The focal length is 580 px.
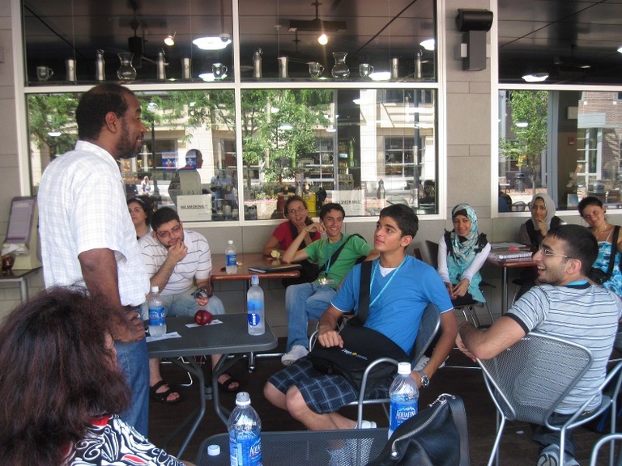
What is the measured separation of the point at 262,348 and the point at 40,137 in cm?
395

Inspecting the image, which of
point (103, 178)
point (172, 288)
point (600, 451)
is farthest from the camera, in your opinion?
point (172, 288)

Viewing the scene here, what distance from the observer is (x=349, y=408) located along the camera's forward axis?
12.9 feet

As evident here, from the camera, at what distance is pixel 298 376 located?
2.68 meters

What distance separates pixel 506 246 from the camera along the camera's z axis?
17.1ft

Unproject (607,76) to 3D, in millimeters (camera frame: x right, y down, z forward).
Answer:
(3252, -1717, 6324)

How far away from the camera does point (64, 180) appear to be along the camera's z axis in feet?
6.75

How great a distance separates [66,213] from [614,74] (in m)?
6.25

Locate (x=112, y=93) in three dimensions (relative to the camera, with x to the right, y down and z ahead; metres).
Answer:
(-0.75, -0.53, 2.19)

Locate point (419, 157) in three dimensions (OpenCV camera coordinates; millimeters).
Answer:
(1102, -766, 5840)

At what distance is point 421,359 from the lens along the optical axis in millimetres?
2879

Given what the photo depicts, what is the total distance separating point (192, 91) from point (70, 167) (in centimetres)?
368

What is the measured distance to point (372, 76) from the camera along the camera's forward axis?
228 inches

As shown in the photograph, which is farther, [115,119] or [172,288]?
[172,288]

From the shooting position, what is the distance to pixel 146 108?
220 inches

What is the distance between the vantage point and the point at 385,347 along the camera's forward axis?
8.72 feet

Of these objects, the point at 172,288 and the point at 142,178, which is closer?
the point at 172,288

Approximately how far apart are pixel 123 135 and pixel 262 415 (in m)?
2.19

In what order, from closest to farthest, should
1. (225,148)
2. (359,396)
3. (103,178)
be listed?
(103,178) < (359,396) < (225,148)

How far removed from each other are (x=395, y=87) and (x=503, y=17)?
1.57 metres

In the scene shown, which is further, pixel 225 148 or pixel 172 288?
pixel 225 148

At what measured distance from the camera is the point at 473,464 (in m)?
2.99

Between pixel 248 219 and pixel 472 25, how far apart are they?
9.16 feet
